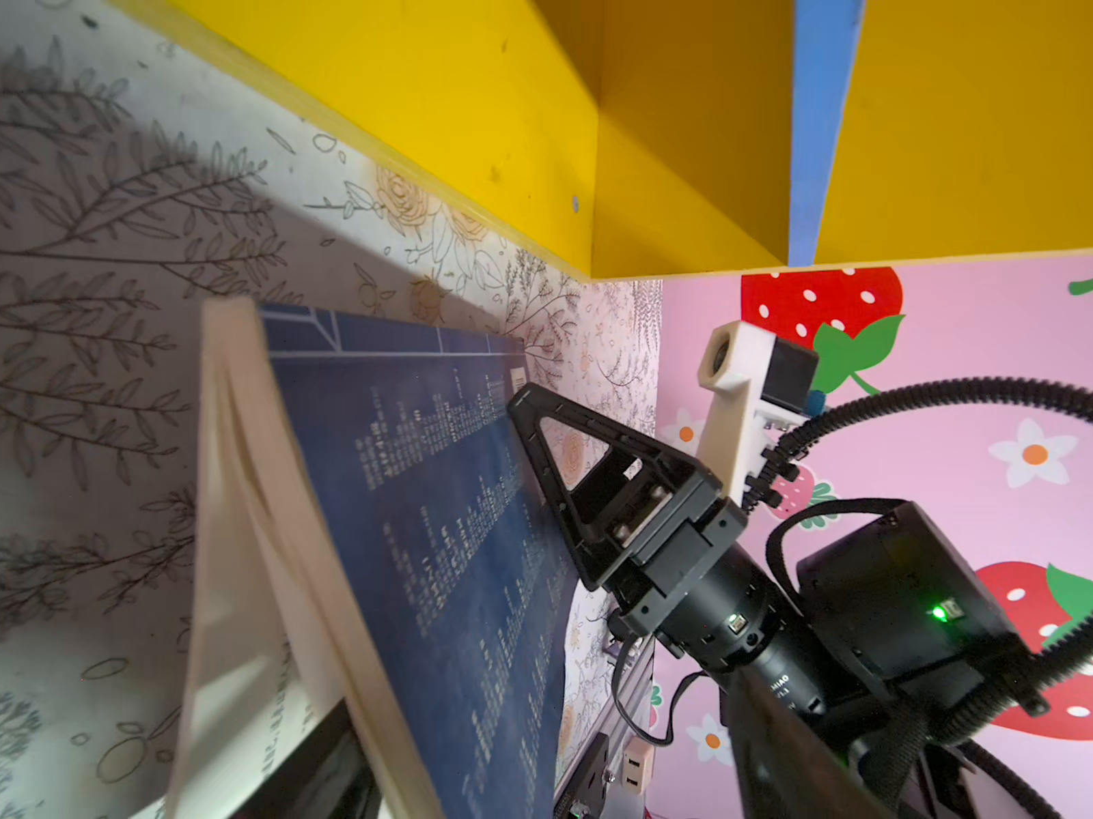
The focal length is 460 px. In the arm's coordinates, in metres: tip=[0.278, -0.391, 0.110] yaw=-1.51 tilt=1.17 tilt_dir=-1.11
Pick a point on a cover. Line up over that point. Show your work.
Cover: pixel (423, 531)
Spot straight below the gripper: (253, 601)
Offset right in the picture ≈ 0.003 m
Offset up in the picture ≈ 0.027 m
Picture right, in the arm's axes = (cos(yaw), sin(yaw)) = (cos(-1.51), sin(-1.51)) = (0.061, -0.998)
Picture up, in the arm's axes = (-sin(yaw), cos(yaw)) = (0.998, 0.061)
Move = offset right × picture right + offset up × picture up = 0.003 × (0.061, -0.998) + 0.027 × (0.998, 0.061) = (0.027, -0.001) m
New position = tip + move = (0.278, -0.391) + (0.027, -0.001) = (0.305, -0.392) m
Length of the move = √(0.027² + (-0.001)²) = 0.027 m
Lined up already (within 0.02 m)? 0.027 ≥ 0.02, so no
